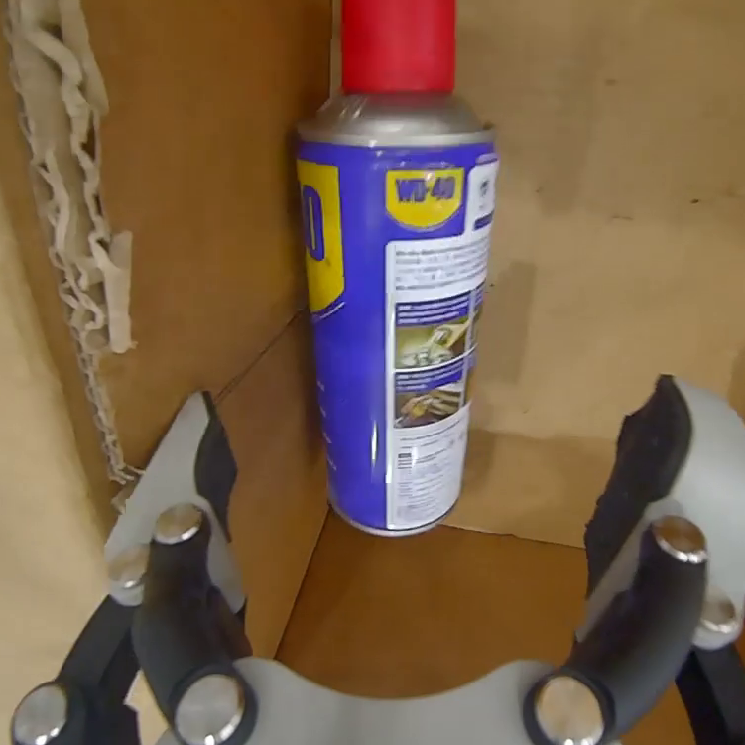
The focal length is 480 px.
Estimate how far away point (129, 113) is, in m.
0.078
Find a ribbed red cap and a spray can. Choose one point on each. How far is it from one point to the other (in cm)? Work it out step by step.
Ribbed red cap: pixel (394, 16), depth ≈ 13.2 cm
Spray can: pixel (399, 169), depth ≈ 13.5 cm
Difference in the image plane ≈ 4.4 cm
Depth difference = 13.5 - 13.2 = 0.3 cm
Total distance = √(difference in the image plane² + depth difference²) = √(4.4² + 0.3²) = 4.4 cm
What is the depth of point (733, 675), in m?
0.071
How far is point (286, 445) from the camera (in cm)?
18.7
